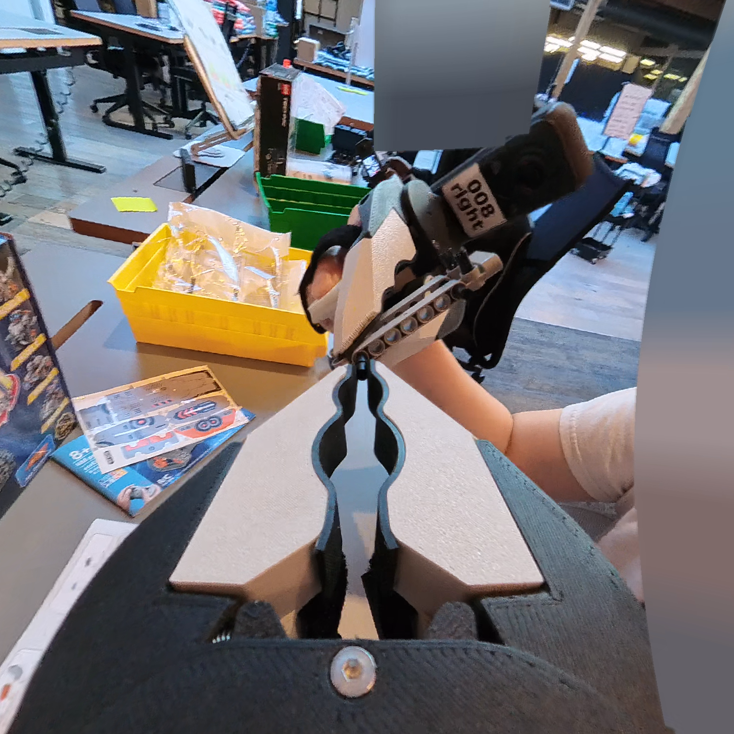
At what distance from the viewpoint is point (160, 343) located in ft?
1.914

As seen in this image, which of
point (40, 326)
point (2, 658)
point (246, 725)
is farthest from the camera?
point (40, 326)

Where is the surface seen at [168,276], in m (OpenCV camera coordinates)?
(-0.291, -0.128, 0.583)

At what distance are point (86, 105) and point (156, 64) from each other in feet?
2.824

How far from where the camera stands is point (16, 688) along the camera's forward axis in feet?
0.848

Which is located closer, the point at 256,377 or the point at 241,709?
the point at 241,709

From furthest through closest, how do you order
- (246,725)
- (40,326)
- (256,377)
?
(256,377) → (40,326) → (246,725)

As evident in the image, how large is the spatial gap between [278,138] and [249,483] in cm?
114.3

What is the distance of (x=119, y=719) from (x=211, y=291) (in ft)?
2.012

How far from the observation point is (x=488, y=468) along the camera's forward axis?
0.085m

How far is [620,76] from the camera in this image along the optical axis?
5212mm

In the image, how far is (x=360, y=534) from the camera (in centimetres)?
41.5

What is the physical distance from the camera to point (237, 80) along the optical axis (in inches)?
50.75

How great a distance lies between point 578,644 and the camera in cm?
5.3

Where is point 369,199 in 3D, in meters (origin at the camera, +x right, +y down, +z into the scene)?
(0.002, -0.086, 0.213)

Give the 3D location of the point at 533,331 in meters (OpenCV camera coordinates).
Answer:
(1.042, -0.201, 2.441)

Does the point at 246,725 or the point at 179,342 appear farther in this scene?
the point at 179,342

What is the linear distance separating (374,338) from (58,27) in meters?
3.617

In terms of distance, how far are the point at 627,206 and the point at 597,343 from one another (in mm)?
2013

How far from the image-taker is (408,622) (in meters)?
0.350

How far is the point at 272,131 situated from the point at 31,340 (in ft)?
2.863

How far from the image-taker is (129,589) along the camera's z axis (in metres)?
0.060

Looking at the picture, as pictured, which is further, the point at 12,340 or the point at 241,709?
the point at 12,340
